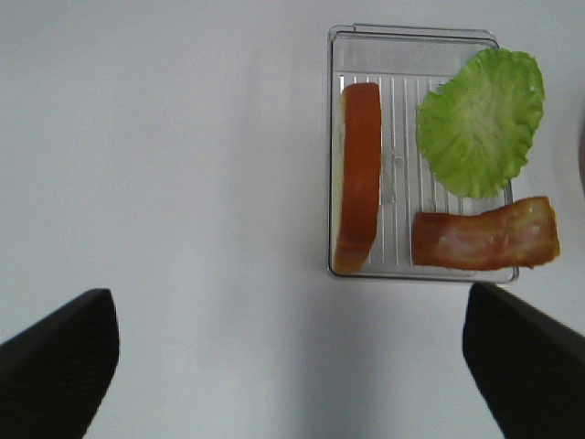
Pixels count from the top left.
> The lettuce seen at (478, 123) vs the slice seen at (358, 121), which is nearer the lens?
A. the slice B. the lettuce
A
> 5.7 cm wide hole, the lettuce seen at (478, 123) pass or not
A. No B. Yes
A
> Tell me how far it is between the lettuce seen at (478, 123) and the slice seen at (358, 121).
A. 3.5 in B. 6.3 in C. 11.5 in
B
